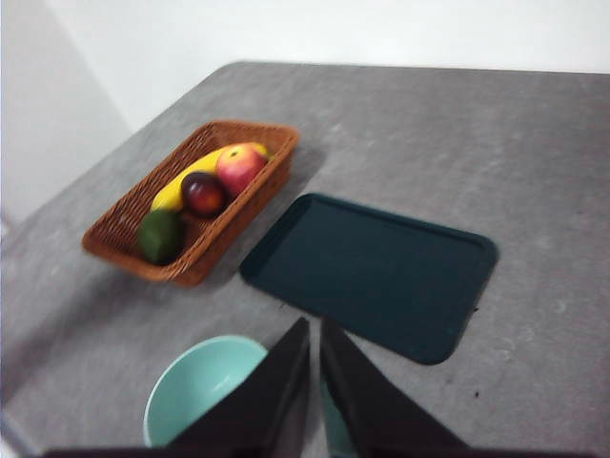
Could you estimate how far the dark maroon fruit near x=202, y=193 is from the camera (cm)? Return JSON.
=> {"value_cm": 57.8}
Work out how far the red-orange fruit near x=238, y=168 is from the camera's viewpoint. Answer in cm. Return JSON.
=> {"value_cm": 57.8}
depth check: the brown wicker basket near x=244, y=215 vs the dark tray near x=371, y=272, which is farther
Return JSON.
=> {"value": "brown wicker basket"}
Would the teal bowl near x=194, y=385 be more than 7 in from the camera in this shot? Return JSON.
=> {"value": true}
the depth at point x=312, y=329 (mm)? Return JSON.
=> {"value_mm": 452}
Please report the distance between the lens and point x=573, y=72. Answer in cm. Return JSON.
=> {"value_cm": 64.1}
